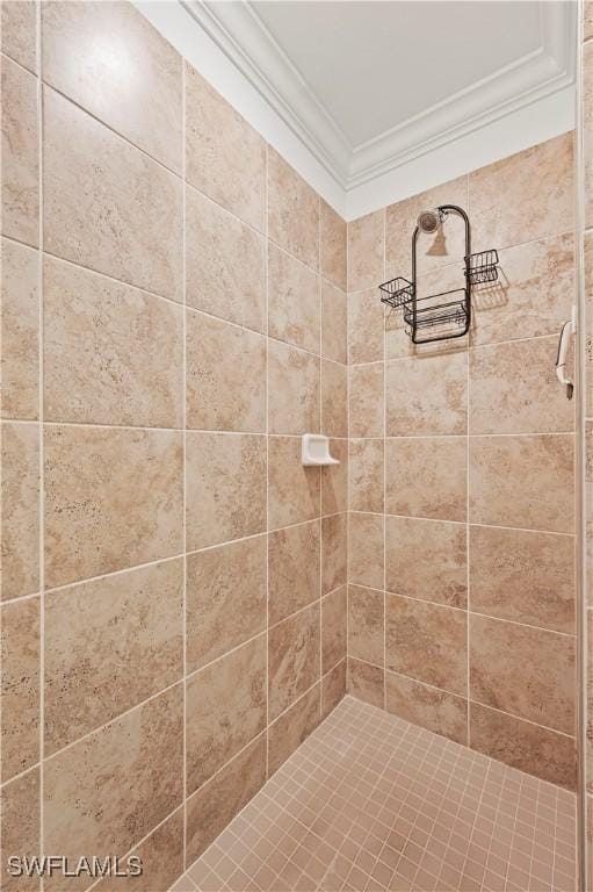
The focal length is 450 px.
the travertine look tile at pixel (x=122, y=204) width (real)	0.28 metres
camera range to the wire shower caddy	1.48 metres
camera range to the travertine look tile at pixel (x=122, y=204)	0.93 metres
